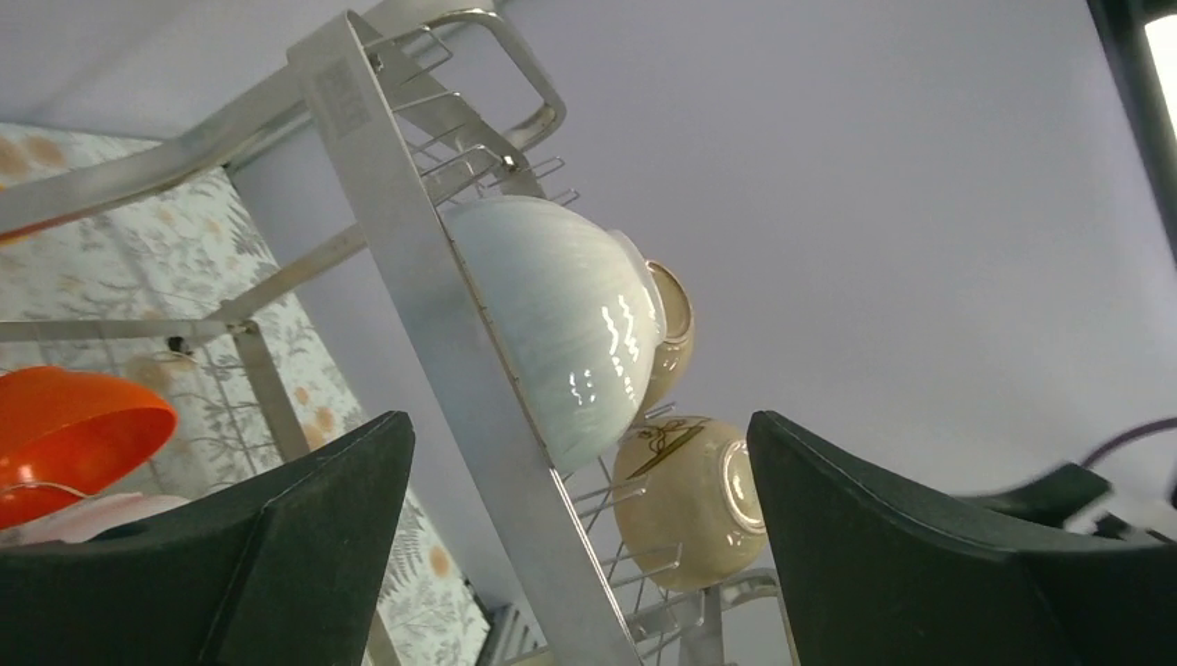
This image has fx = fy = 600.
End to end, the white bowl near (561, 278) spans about 9 cm.
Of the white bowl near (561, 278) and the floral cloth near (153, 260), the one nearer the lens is the white bowl.
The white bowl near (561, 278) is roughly 6 cm across.
